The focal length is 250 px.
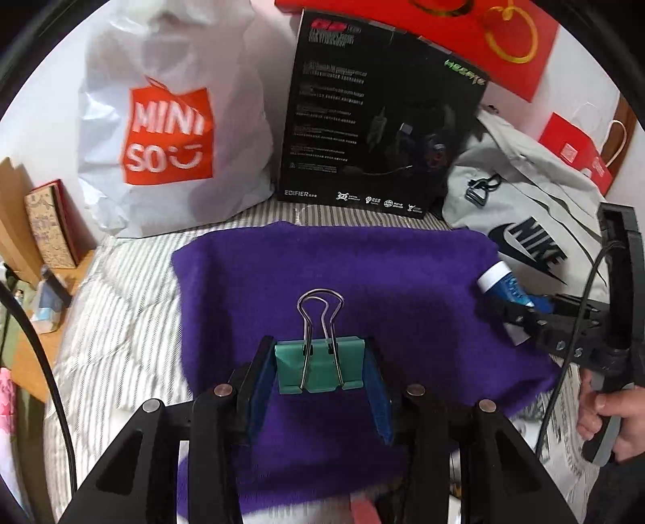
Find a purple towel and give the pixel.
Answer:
(363, 274)

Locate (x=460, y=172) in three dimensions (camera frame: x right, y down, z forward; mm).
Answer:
(193, -147, 275)

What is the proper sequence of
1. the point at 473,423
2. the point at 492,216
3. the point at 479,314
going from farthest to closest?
the point at 492,216 → the point at 479,314 → the point at 473,423

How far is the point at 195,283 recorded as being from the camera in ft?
0.55

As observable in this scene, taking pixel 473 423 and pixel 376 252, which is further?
pixel 376 252

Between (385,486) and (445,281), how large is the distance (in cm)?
21.3

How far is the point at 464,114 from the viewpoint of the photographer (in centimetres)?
19.6

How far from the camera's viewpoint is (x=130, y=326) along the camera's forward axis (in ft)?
0.56

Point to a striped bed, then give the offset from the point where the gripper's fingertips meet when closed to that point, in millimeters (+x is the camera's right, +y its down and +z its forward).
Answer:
(121, 306), offset (-185, -10, 47)

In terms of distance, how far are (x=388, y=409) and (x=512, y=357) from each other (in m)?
0.24

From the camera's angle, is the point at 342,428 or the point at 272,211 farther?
the point at 272,211

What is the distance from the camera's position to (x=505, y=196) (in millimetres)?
245

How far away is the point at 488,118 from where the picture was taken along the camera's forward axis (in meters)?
0.20

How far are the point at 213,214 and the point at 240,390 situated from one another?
209 mm

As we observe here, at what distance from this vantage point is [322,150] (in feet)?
0.79

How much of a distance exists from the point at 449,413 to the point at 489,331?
0.21 meters

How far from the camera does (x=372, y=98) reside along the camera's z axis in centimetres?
19.3

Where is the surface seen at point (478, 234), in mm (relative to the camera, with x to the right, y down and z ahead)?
(203, -58, 265)

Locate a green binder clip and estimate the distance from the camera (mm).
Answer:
[321, 364], 107 mm

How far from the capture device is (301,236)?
0.22 meters
